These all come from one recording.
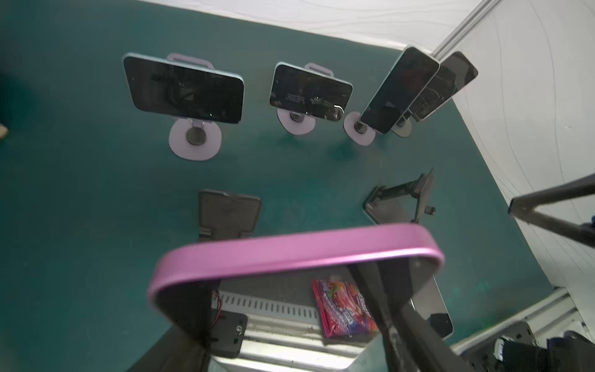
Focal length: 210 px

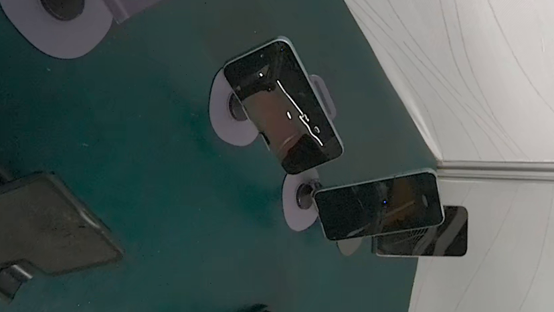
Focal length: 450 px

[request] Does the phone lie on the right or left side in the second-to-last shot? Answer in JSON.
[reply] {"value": "left"}
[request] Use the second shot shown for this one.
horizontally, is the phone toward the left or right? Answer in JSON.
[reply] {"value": "right"}
